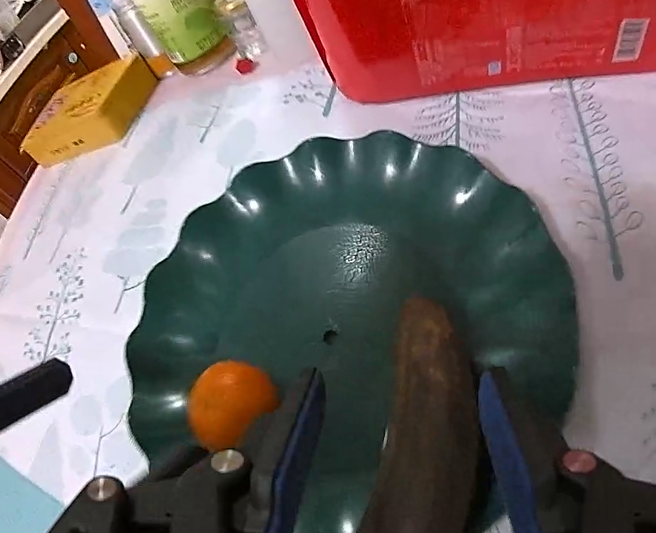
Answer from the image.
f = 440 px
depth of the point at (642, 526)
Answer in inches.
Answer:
About 2.2 inches from the camera.
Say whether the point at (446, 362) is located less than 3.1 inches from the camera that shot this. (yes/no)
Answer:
no
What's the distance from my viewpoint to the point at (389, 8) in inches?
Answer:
Close to 8.7 inches.
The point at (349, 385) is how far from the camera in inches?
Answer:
Estimated at 8.2 inches.
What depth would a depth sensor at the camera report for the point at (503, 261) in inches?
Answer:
Looks like 7.9 inches.
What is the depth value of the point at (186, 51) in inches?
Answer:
Roughly 15.7 inches from the viewpoint.
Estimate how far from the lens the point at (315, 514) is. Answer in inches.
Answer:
It's roughly 7.2 inches from the lens.
